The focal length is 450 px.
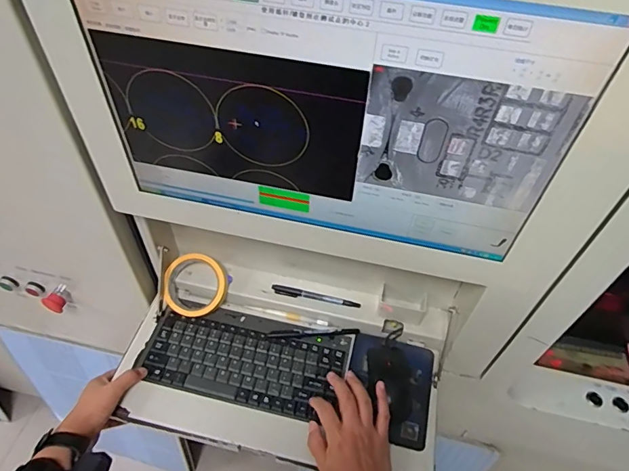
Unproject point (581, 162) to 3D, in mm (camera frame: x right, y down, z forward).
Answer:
(217, -60, 365)

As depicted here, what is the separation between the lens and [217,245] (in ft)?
2.390

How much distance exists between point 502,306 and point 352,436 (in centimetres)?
23.9

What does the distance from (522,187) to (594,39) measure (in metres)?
0.134

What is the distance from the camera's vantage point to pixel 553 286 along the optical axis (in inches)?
19.13

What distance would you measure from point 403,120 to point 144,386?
929 mm

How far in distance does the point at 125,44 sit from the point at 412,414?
0.558 meters

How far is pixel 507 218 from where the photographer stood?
1.410ft

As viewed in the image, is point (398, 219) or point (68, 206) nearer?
point (398, 219)

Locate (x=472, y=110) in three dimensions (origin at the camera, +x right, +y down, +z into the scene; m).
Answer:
(0.125, -0.099, 0.355)

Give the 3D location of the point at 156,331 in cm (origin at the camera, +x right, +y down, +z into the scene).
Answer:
(-23.8, 14.5, 67.7)

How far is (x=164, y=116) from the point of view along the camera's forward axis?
49.3 cm

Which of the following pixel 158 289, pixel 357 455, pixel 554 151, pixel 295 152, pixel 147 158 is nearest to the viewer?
pixel 554 151

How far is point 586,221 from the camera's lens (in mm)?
410

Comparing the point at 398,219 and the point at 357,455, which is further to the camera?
the point at 357,455

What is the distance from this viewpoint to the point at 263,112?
40.5 cm

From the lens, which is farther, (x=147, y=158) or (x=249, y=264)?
(x=249, y=264)

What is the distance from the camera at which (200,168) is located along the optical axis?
48.2cm

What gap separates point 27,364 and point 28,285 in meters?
0.334

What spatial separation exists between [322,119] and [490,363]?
0.441 metres

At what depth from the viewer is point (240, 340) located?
2.221ft

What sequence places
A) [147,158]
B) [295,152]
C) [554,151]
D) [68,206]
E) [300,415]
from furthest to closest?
[68,206] > [300,415] > [147,158] > [295,152] > [554,151]

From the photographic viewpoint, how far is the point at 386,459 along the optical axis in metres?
0.554
